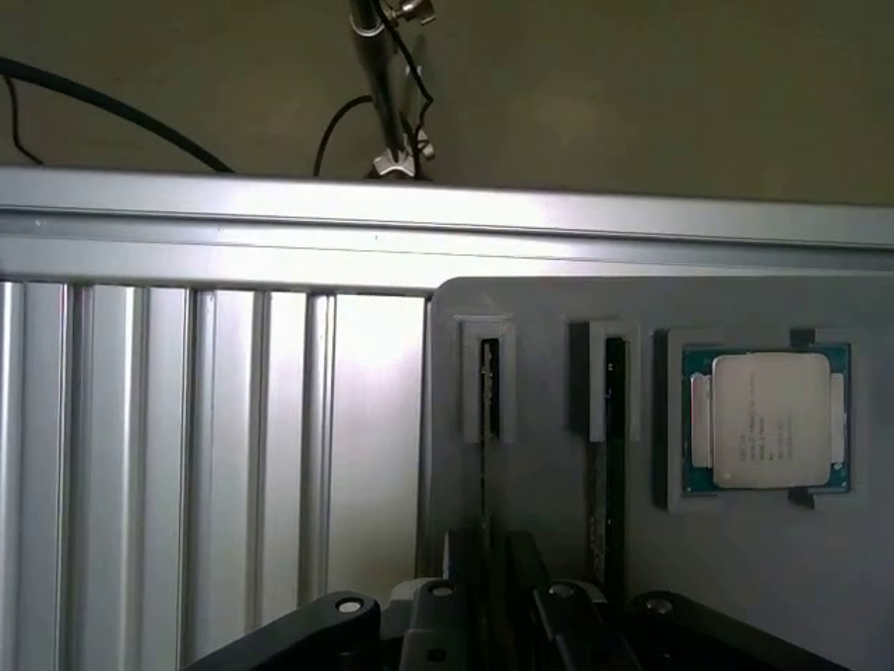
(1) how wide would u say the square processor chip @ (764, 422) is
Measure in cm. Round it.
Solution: 5 cm wide.
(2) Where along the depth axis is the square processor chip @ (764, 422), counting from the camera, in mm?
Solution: Roughly 169 mm.
